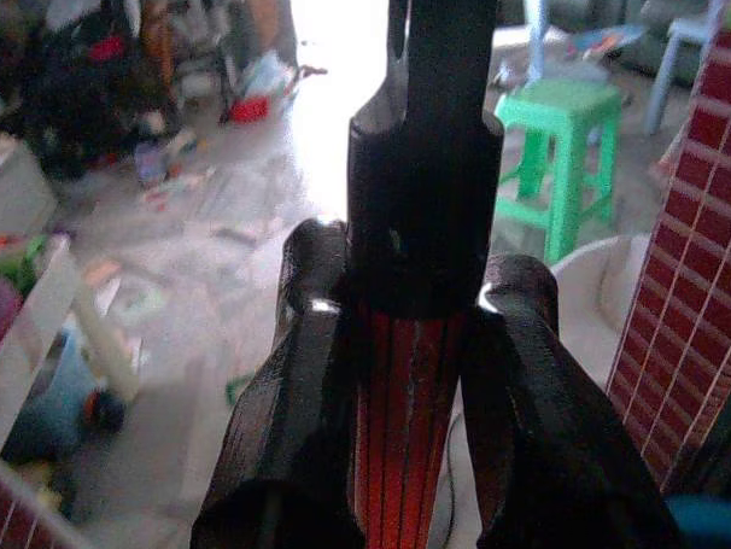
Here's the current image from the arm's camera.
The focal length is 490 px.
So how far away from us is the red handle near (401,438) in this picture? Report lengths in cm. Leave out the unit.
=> 9.6
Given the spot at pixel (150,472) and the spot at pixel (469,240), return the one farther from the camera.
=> spot at pixel (150,472)
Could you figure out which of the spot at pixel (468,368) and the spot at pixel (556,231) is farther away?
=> spot at pixel (556,231)
